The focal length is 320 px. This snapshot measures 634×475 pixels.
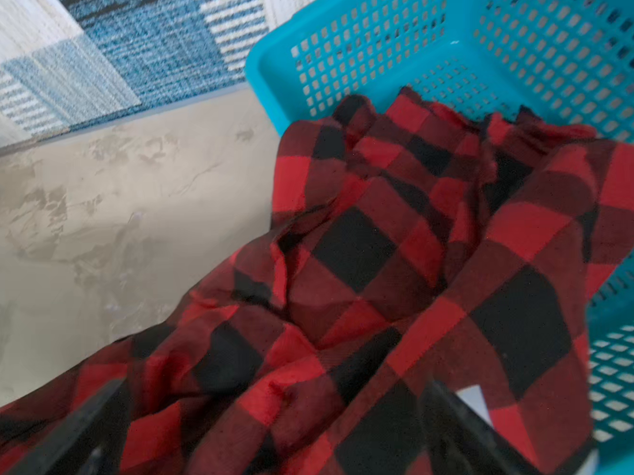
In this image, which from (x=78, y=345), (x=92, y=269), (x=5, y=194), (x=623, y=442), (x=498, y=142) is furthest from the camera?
(x=5, y=194)

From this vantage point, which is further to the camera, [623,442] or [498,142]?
[498,142]

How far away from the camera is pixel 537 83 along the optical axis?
324 millimetres

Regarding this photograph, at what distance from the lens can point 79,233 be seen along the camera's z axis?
371 millimetres

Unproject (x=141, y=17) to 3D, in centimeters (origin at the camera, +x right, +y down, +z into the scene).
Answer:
(-20.2, -23.6, 33.4)

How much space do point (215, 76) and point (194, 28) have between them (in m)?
0.069

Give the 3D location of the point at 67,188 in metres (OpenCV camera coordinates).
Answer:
(-0.342, -0.063, 0.396)

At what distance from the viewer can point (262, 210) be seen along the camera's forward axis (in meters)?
0.346

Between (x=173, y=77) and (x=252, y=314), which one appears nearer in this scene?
(x=252, y=314)

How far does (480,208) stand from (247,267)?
0.149m

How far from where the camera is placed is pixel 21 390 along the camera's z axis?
32.0cm

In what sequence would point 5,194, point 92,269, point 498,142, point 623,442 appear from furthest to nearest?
point 5,194 → point 92,269 → point 498,142 → point 623,442

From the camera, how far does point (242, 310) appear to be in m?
0.186

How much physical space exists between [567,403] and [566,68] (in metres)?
0.271

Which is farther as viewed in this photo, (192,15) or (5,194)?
(5,194)

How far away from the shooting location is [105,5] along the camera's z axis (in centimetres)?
31.4

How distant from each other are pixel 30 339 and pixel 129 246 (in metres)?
0.149

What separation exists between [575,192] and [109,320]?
40.2 cm

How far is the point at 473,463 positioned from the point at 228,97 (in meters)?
0.419

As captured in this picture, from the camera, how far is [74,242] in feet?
1.206

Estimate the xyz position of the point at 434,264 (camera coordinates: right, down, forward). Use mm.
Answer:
(70, 15, 211)

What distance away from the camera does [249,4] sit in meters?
0.346

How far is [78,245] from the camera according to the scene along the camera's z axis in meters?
0.366
